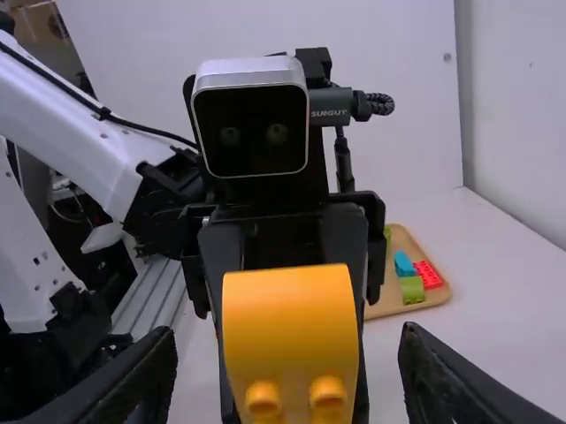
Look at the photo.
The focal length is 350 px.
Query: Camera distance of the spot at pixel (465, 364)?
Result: 7 cm or so.
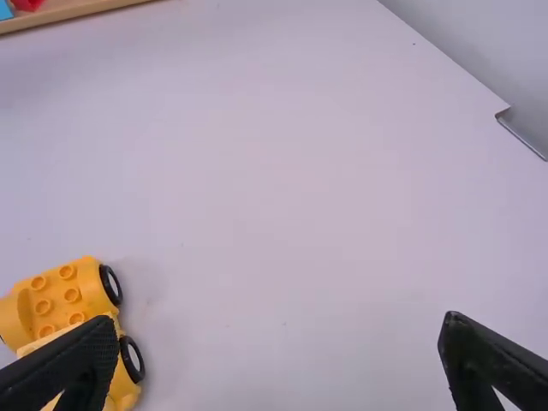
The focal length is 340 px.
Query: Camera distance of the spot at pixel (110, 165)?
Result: 27 cm or so.
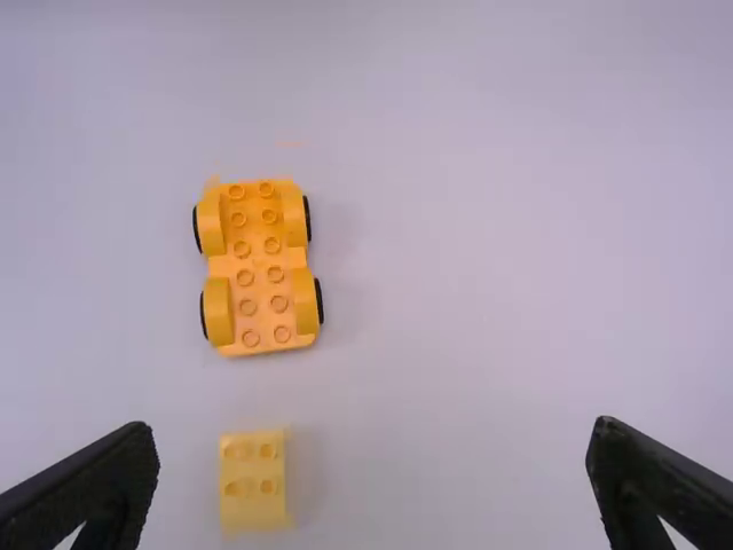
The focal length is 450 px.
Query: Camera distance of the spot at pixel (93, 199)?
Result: 26 cm or so.
